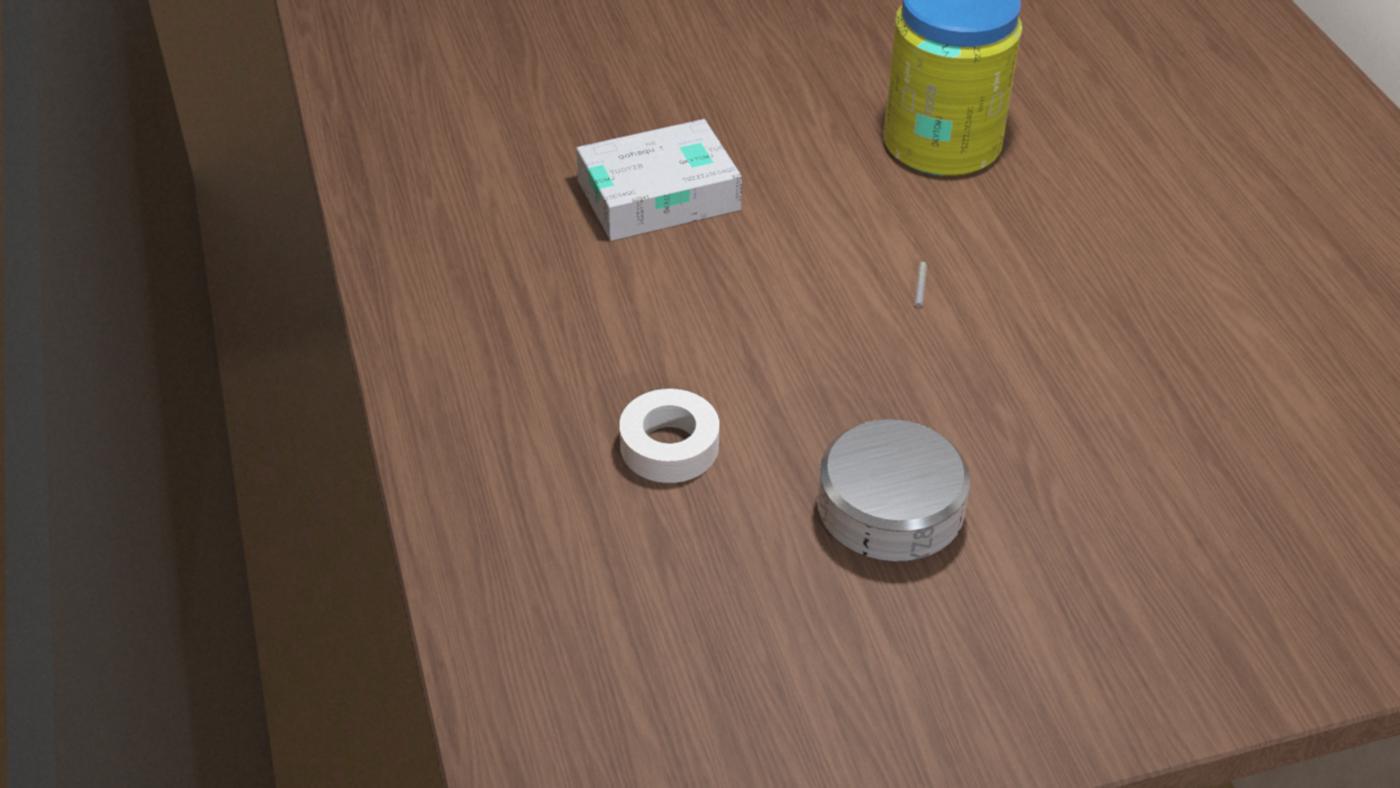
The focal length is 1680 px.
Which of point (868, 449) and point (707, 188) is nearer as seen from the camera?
point (868, 449)

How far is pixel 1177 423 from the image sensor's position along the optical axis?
3.369ft

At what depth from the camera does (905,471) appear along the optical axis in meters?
0.95

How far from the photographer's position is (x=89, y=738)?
32.44 inches

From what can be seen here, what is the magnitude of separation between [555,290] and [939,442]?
0.947 ft

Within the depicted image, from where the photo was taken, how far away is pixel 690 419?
100.8 centimetres

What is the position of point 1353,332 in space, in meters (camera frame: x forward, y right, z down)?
(1.086, 0.422, -0.040)

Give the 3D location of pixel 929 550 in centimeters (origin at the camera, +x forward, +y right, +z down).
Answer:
(94.2, 12.8, 8.8)

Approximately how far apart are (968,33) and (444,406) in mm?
422

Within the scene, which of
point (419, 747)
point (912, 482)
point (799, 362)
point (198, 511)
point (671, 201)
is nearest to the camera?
point (912, 482)

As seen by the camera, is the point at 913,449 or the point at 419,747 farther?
the point at 419,747

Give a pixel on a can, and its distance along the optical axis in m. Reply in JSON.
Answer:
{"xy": [893, 490], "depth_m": 0.939}

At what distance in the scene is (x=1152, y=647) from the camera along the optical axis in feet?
2.98

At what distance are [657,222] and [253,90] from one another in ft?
6.00

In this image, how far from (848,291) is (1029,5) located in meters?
0.39

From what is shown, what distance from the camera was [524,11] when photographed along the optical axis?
1.34m

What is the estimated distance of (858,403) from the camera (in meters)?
1.04

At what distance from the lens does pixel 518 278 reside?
111.6 centimetres
